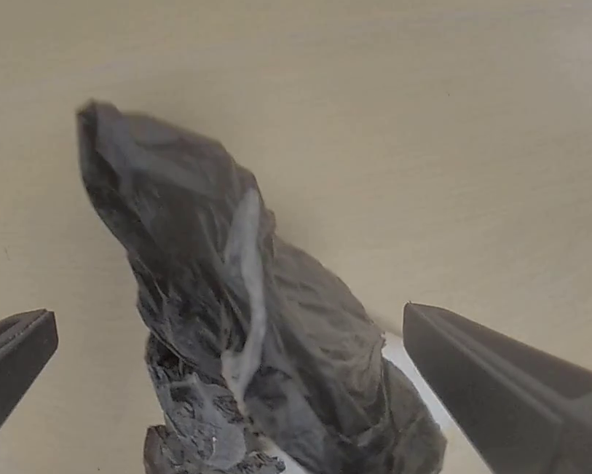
Input: What's the camera depth reading for the spot at [377, 281] (metres)? Return JSON.
Output: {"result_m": 0.233}
Input: What's the camera depth reading for the spot at [306, 123] (metres)? Return JSON.
Output: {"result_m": 0.246}
Input: What's the camera depth reading for the spot at [328, 242] (metres)? Return JSON.
Output: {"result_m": 0.234}
Input: What's the camera depth reading for the spot at [293, 172] (metres)? Return JSON.
Output: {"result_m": 0.240}
Input: What's the camera depth reading for the spot at [392, 242] (metres)? Return JSON.
Output: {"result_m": 0.237}
